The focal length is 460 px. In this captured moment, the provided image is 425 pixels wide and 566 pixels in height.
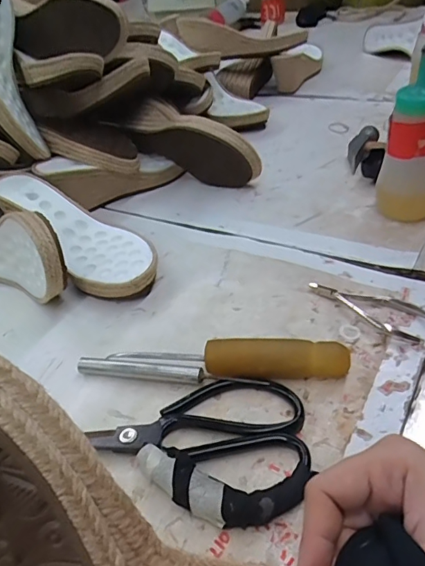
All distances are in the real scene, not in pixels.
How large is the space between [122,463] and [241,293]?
18.7cm

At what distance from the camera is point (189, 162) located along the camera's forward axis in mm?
601

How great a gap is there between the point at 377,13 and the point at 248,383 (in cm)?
120.7

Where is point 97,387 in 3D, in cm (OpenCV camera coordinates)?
(-9.0, 8.1, 35.6)

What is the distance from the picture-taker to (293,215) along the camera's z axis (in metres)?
0.527

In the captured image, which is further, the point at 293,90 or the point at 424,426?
the point at 293,90

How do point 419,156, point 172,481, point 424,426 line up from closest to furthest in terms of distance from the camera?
point 172,481
point 424,426
point 419,156

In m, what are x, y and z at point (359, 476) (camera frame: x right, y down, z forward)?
(0.066, 0.086, 0.201)

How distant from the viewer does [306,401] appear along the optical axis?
1.054 feet

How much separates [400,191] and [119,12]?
386 millimetres

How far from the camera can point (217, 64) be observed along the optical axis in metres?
0.718

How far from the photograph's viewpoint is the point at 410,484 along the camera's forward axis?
0.634 feet

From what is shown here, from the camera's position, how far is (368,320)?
370 millimetres

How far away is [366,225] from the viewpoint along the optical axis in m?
0.489

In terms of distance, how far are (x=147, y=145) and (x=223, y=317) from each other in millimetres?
325

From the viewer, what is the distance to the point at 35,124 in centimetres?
59.2

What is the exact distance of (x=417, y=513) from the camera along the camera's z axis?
0.608 ft

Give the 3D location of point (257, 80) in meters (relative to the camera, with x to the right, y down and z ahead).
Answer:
(0.087, -0.387, 0.885)

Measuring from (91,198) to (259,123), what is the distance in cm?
30.6

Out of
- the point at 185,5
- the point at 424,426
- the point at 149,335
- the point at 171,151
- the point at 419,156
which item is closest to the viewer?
the point at 424,426

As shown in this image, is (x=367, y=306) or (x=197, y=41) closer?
(x=367, y=306)

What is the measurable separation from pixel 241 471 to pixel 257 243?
10.27 inches
